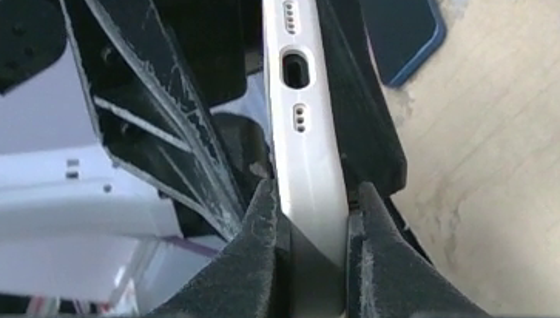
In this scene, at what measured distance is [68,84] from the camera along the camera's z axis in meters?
0.753

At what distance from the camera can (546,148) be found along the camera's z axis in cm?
38.3

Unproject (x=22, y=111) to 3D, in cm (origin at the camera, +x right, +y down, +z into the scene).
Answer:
(-28.4, -5.3, 76.1)

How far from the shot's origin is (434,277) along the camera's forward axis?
0.299 feet

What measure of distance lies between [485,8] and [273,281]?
408 millimetres

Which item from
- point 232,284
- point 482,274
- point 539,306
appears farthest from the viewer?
point 482,274

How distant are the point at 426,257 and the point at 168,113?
11.40 inches

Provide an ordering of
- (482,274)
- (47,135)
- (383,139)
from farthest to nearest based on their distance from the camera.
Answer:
(47,135) > (482,274) > (383,139)

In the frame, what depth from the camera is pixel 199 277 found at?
3.60 inches

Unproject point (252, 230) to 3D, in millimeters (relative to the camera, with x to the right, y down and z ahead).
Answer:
(-4, 12, 111)

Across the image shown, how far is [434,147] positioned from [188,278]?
44.8cm

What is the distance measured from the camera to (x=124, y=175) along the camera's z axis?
47.1 cm

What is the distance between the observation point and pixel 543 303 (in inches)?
14.38

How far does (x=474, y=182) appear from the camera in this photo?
16.94 inches

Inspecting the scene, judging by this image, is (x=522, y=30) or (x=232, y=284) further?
(x=522, y=30)

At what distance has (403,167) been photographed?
212 mm

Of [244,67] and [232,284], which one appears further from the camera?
[244,67]

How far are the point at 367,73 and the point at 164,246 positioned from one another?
75.1 cm

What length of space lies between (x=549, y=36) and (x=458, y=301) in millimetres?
358

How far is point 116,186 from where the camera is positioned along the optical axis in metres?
0.465

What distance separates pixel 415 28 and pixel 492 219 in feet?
0.561

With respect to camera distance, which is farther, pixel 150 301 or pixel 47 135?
pixel 150 301

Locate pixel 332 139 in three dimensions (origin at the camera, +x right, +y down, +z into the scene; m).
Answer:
(0.010, -0.004, 0.126)
